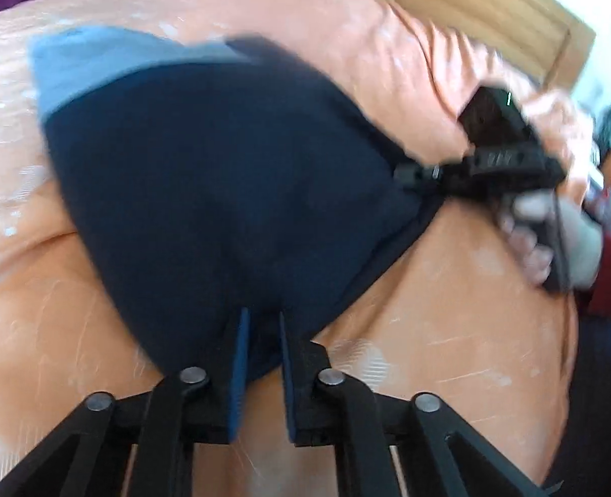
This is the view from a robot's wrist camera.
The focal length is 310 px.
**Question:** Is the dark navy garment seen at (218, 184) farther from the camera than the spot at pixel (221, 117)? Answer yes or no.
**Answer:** No.

